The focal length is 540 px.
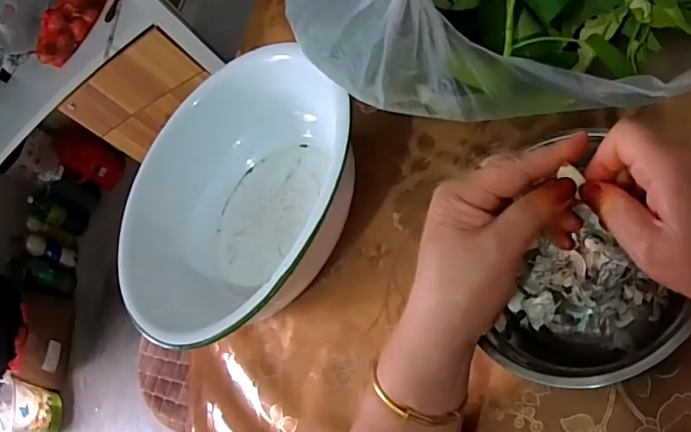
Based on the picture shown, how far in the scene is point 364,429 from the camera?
12.40 inches

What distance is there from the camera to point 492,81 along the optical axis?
30.1 centimetres

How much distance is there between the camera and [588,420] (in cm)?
31.6

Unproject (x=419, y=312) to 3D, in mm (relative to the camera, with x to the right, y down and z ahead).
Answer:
(40, 53, 290)

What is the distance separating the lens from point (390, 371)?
0.305 m

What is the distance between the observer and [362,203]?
497 millimetres

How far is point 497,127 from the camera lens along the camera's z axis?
17.80 inches

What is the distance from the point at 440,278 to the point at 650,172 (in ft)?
0.395

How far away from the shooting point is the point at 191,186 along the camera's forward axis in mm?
599

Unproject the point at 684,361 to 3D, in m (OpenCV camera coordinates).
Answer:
(0.219, 0.094, 0.293)

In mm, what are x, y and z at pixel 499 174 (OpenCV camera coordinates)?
(80, -23, 277)

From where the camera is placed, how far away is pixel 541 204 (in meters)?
0.273

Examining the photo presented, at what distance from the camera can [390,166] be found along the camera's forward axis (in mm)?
500
